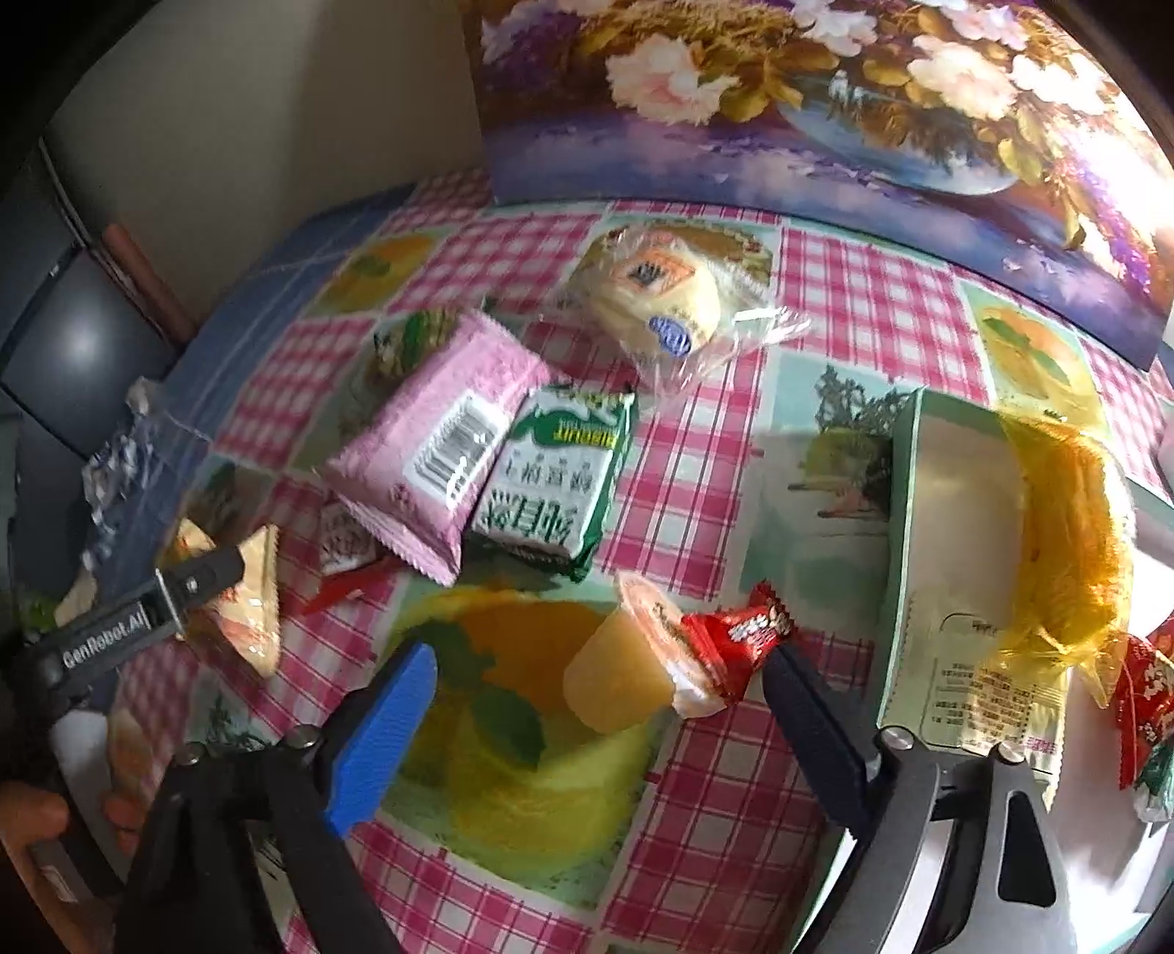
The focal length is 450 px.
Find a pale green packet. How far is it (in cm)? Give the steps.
Position in the image: (544, 505)
Opposite edges: (501, 450), (615, 491)
Size in the image = sqrt((615 - 501)^2 + (491 - 450)^2) = 121 px
Real size: about 4.4 cm
Depth = focal length * real size / size in the image = 450 * 4.4 / 121 = 16.4 cm
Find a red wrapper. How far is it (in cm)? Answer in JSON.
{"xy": [731, 643], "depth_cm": 12.3}
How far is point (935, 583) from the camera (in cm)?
12.9
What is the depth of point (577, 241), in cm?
25.7
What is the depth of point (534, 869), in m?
0.119
